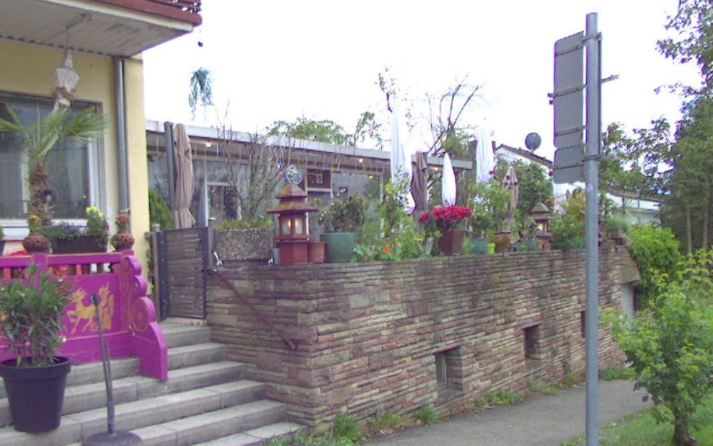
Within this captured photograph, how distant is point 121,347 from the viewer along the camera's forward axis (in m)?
6.65

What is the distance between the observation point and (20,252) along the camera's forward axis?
592 centimetres

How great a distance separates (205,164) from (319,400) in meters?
9.11

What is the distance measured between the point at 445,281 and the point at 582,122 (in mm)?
4034

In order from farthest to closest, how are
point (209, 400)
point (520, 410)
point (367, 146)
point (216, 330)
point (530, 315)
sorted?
point (367, 146), point (530, 315), point (520, 410), point (216, 330), point (209, 400)

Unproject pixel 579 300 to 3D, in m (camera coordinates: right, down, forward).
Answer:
(3.95, 1.39, 13.88)

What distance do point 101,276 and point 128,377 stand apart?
0.97m

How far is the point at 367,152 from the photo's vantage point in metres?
17.7

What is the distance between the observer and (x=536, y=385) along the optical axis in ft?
37.8

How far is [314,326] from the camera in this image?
678 cm

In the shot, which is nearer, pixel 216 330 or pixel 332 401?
pixel 332 401

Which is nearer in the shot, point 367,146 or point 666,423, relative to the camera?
point 666,423

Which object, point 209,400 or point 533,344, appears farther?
point 533,344

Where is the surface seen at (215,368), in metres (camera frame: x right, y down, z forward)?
(-1.38, 1.39, 6.94)

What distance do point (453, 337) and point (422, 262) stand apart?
1174mm

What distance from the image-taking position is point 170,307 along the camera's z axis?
28.0 ft

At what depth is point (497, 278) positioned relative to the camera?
1067cm

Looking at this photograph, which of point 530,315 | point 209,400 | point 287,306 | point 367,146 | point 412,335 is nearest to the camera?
point 209,400

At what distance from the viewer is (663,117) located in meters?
11.0

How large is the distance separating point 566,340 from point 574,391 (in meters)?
1.63

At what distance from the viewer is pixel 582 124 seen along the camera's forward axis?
5.52 m

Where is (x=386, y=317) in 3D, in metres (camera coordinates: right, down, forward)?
(0.30, 0.99, 7.92)

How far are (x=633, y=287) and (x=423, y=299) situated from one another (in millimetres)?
11182
